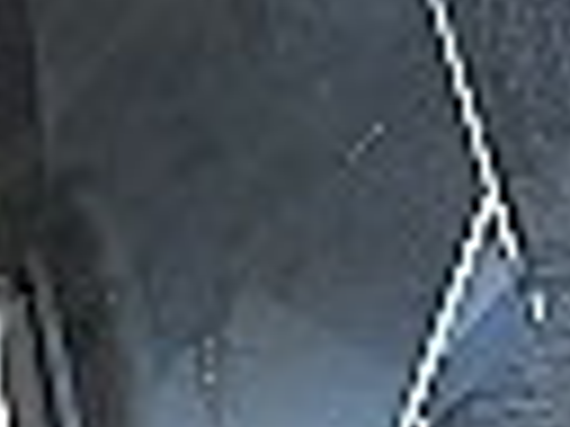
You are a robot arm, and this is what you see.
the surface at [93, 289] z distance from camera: 16.8 inches.
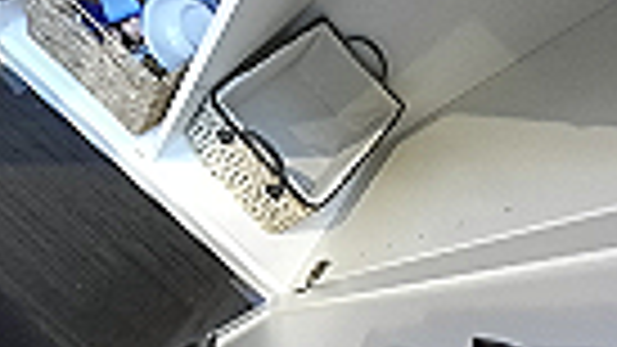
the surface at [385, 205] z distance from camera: 29.7 inches.
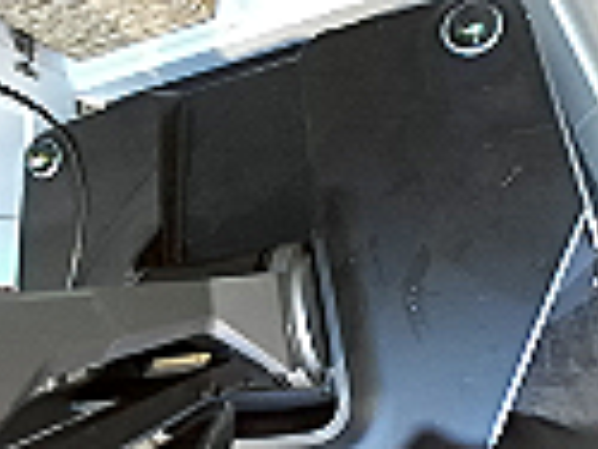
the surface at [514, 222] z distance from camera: 14.5 inches.
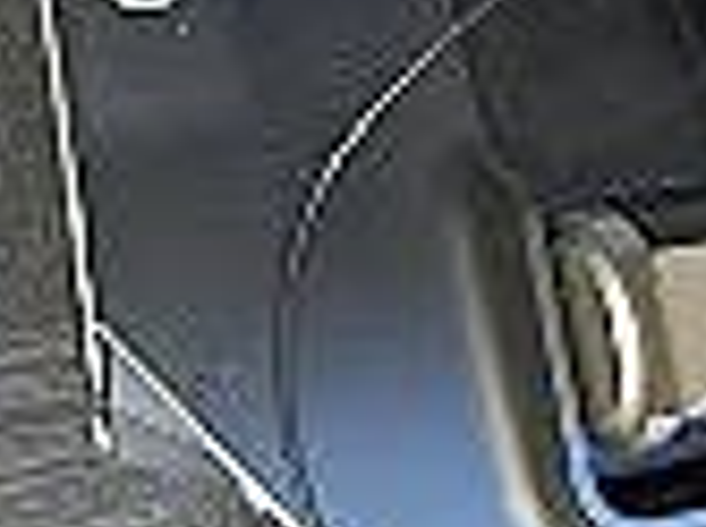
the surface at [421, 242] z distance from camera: 16.6 inches.
